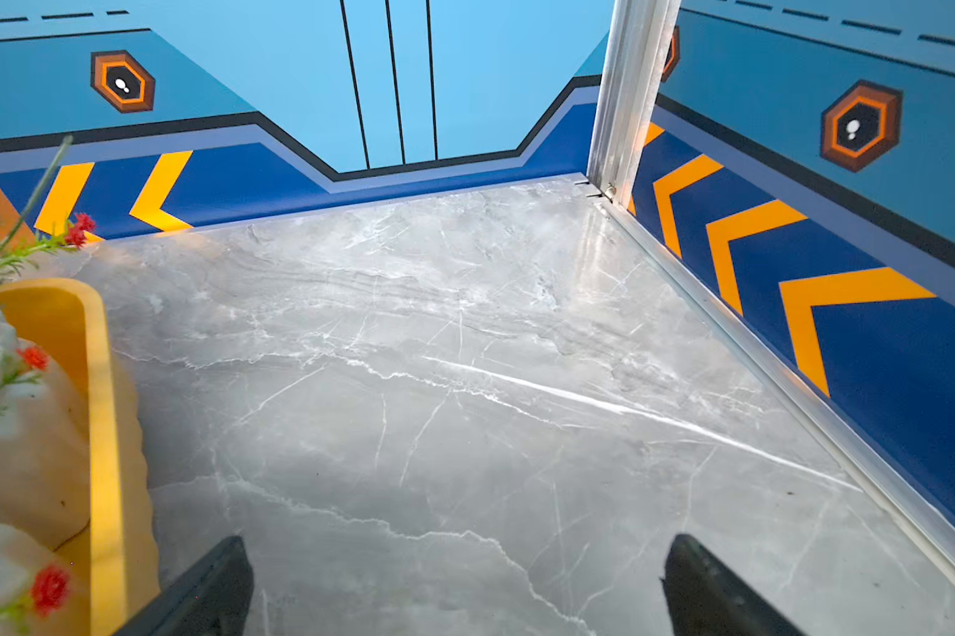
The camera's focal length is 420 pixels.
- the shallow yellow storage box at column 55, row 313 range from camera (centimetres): 21.6
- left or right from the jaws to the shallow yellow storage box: left
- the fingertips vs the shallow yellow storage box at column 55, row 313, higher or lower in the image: lower
